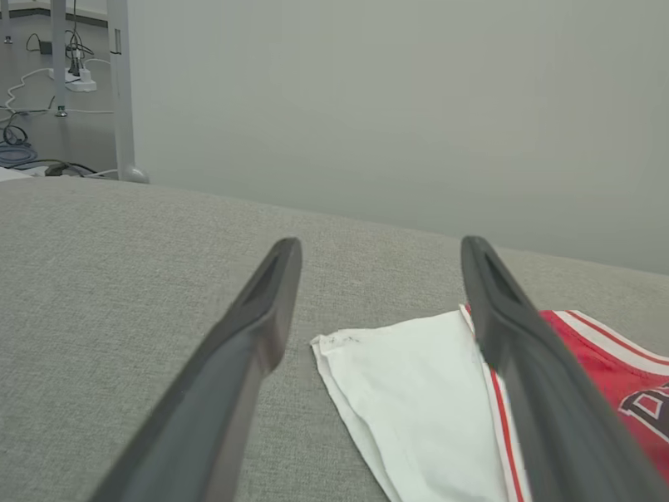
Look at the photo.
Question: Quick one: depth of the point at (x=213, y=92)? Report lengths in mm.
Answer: Maybe 599 mm.

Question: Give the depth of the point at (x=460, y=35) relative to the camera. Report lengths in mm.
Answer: Around 520 mm.

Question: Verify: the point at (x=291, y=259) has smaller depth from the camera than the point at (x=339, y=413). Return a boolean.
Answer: True

